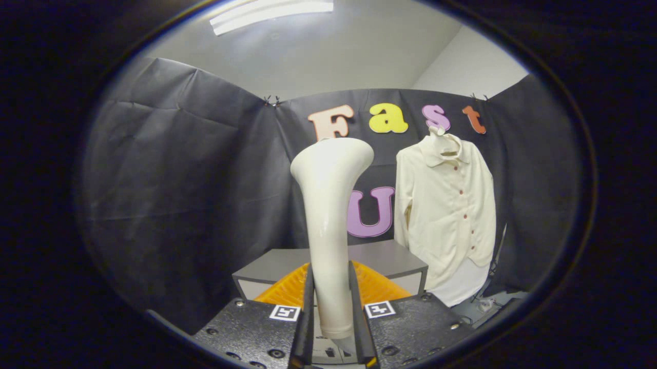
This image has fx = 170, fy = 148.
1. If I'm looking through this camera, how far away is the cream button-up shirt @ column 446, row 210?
46.6 centimetres.
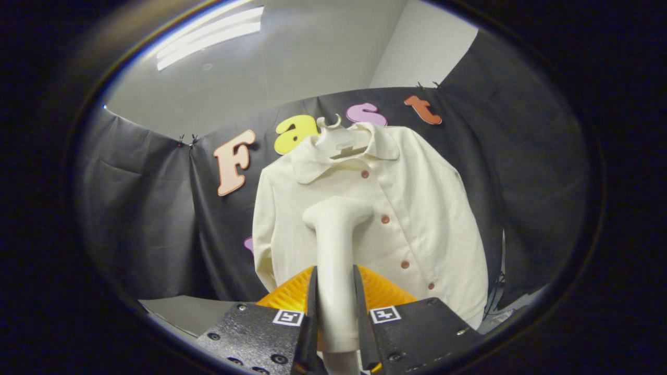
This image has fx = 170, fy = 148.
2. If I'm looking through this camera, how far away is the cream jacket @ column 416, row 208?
29.4 centimetres.
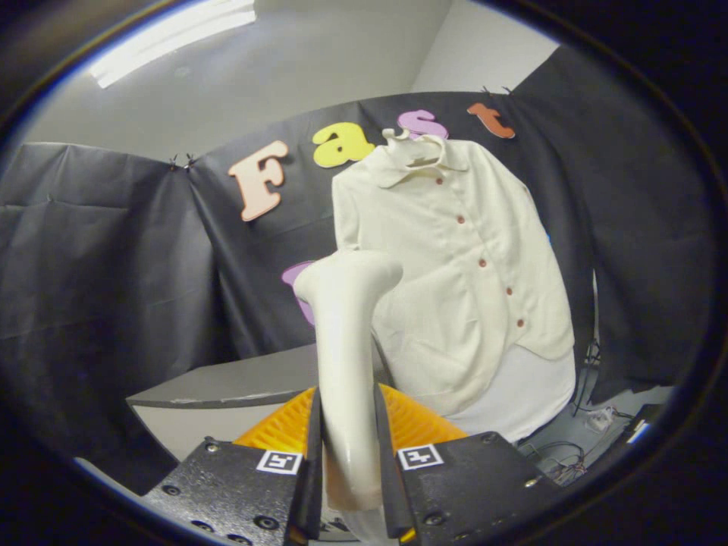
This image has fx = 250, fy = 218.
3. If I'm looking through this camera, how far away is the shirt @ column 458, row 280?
42.1 centimetres.
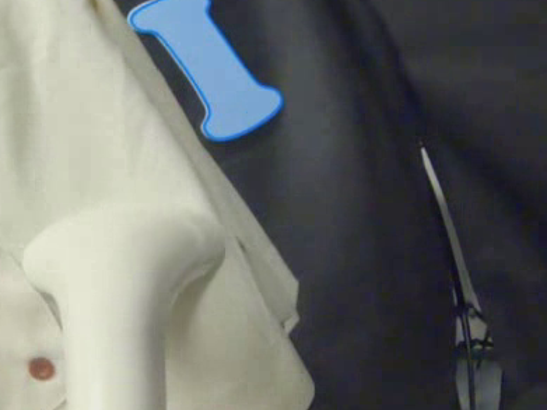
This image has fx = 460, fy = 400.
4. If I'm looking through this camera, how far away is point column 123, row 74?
27.9 centimetres.
